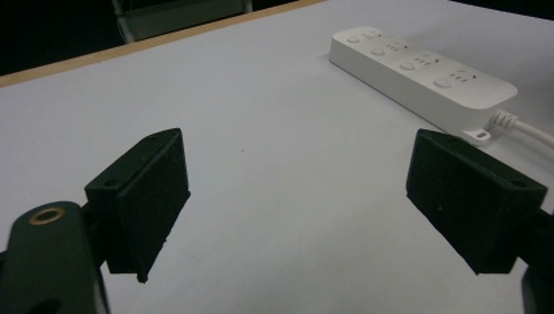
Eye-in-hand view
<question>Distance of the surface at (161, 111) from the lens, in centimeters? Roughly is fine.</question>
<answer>31</answer>
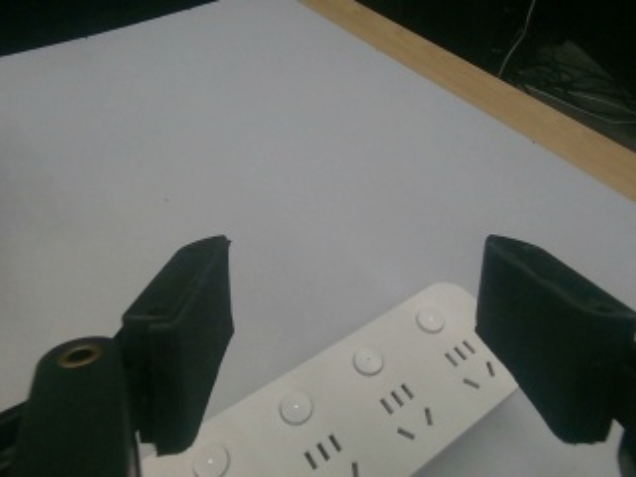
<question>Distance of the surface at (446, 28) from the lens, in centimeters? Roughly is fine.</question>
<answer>190</answer>
